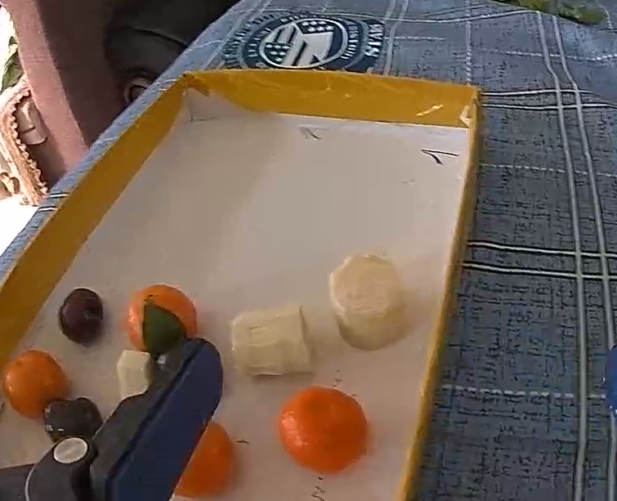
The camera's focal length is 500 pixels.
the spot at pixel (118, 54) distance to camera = 128.0cm.
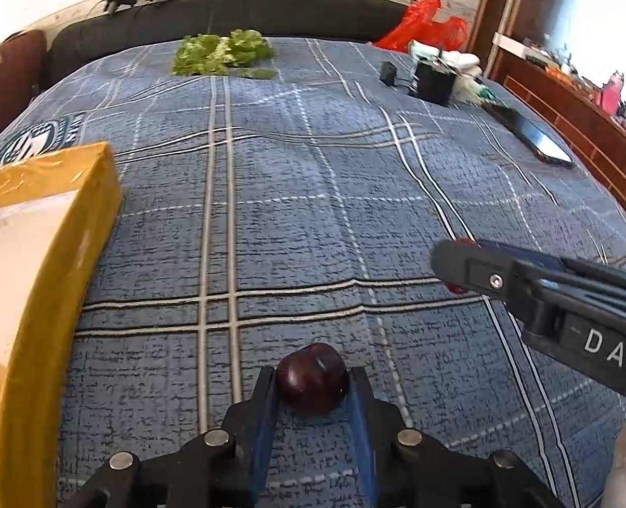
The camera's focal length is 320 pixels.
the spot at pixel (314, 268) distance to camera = 16.2cm.
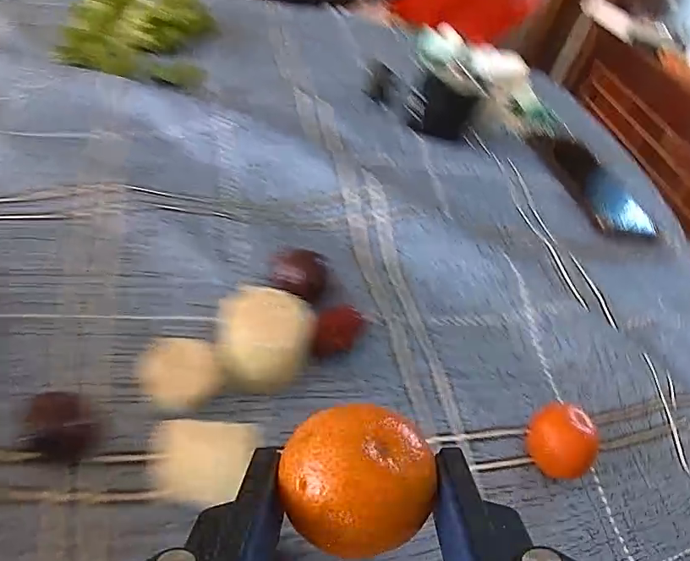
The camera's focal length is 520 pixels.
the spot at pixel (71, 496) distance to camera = 15.3cm.
